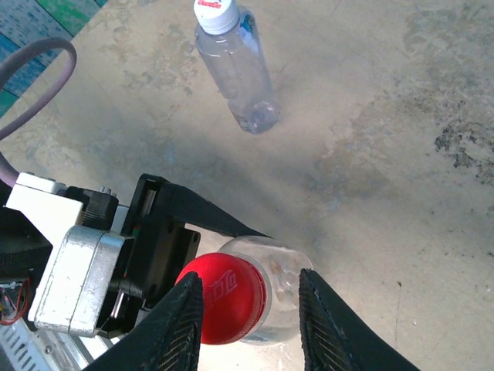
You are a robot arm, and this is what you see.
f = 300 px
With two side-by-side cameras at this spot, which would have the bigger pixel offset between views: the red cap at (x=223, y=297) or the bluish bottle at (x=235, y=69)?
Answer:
the red cap
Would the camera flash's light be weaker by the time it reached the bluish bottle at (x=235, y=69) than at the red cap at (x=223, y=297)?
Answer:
yes
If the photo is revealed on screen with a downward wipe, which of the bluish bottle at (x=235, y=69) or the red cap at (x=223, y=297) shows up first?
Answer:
the bluish bottle
